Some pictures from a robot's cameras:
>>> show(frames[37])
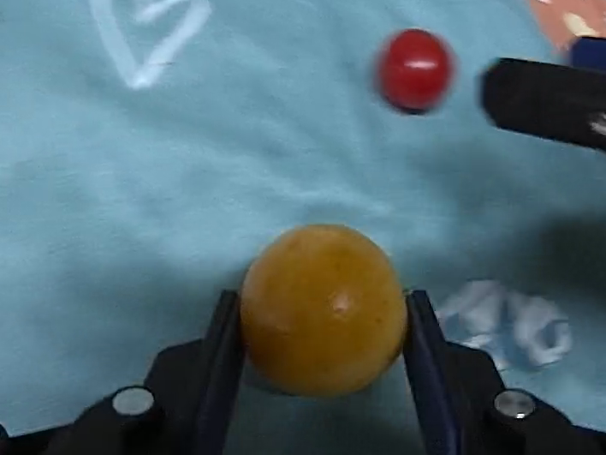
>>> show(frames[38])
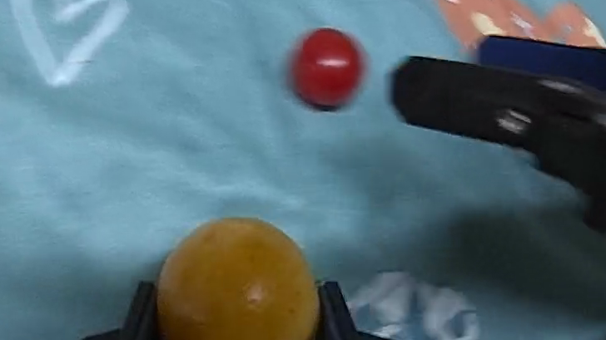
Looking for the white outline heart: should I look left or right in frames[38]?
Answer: left
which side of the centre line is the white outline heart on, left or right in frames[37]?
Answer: left
